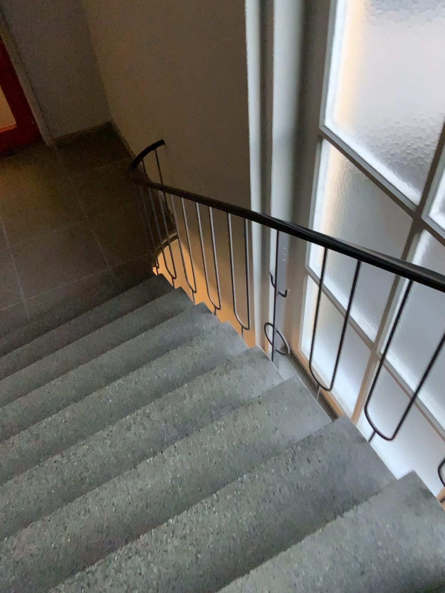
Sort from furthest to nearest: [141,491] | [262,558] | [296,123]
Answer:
[296,123]
[141,491]
[262,558]

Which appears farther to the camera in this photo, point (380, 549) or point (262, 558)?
point (262, 558)

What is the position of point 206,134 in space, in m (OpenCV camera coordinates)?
(-0.08, -0.85, 2.71)

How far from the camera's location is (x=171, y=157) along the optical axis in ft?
11.9

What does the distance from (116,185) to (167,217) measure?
148cm

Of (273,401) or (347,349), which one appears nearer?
(273,401)

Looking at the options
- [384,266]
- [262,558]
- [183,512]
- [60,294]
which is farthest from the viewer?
[60,294]

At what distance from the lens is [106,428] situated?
2.38m

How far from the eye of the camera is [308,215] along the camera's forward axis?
97.3 inches

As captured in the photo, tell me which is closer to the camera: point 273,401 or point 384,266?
point 384,266

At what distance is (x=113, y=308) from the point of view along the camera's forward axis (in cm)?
363

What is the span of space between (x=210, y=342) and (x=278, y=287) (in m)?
0.53

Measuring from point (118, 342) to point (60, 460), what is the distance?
0.98 meters

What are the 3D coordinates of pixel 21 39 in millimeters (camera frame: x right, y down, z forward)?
(-1926, -2410, 4766)

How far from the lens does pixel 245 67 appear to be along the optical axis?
1998mm

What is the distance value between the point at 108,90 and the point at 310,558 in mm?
4404

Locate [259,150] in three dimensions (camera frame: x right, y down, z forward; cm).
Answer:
(17, -64, 228)

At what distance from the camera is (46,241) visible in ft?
14.6

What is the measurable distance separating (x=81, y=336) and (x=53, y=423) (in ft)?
2.97

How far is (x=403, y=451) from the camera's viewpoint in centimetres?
240

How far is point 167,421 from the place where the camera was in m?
2.31

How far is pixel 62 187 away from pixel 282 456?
154 inches

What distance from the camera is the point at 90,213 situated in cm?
465
